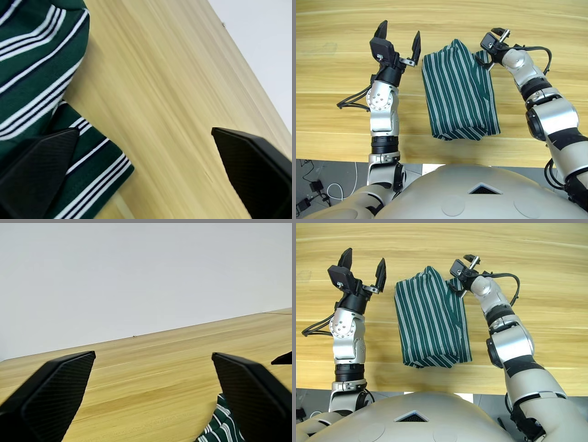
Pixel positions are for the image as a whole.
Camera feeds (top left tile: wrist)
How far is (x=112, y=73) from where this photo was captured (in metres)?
0.135

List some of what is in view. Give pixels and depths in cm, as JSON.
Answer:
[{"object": "striped cloth", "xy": [32, 55], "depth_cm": 9.3}]

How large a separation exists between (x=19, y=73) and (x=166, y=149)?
12.8cm

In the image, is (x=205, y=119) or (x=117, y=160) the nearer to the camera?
(x=117, y=160)

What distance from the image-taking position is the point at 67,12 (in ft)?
0.380

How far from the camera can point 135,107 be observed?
138 mm

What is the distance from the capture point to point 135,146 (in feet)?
0.399

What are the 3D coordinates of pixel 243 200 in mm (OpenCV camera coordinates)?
(47, 40, 67)

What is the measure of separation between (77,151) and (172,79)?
146 millimetres

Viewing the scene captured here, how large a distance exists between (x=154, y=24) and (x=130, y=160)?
0.667ft

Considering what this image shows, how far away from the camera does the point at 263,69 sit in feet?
1.636

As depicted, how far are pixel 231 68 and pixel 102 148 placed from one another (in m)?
0.382

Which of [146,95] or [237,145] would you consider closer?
[237,145]

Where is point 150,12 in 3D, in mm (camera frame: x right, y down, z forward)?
(6, -162, 214)

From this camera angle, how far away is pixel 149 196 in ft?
0.368

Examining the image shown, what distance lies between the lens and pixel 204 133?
0.187m

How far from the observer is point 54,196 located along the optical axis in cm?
7.3
